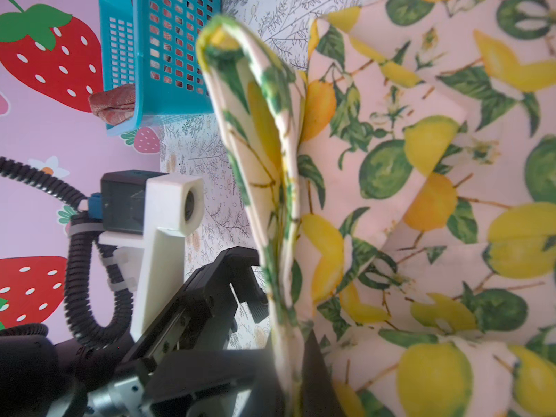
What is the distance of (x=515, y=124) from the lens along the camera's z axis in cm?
7.6

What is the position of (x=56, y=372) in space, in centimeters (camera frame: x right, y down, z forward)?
(-11.3, 7.9, 13.0)

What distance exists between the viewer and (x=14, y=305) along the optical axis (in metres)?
0.546

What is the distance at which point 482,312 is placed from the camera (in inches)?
3.31

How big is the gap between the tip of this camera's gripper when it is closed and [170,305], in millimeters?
88

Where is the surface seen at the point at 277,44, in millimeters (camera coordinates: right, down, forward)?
(1, -154, 231)

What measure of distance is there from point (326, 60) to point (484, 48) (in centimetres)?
5.9

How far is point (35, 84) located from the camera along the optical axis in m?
0.504

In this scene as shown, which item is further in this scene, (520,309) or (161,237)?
(161,237)

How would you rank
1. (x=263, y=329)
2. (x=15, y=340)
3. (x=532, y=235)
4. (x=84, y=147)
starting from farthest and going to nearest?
(x=84, y=147)
(x=263, y=329)
(x=15, y=340)
(x=532, y=235)

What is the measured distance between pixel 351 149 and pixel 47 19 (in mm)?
723

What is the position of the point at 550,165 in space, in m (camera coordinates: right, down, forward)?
(0.094, -0.014, 0.074)

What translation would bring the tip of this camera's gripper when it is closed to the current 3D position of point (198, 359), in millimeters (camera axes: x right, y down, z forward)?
(-39, 12, 8)

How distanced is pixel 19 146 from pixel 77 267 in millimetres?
573

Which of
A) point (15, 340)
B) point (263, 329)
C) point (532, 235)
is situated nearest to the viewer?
point (532, 235)

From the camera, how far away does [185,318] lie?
151 millimetres

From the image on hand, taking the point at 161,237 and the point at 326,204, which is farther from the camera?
the point at 161,237

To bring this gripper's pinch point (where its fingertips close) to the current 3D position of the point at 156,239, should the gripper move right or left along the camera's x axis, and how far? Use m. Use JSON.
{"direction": "left", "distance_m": 0.070}

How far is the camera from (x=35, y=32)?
1.608 feet

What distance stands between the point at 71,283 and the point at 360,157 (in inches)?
6.28

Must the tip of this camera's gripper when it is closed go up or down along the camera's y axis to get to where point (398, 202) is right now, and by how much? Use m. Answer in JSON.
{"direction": "up", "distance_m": 0.051}

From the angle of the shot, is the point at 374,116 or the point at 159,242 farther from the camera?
the point at 159,242

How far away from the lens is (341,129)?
8.9 centimetres

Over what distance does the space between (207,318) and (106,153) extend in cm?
59.9

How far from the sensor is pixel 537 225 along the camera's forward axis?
7.6 cm

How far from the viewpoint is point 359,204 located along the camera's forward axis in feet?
0.278

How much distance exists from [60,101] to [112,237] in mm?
589
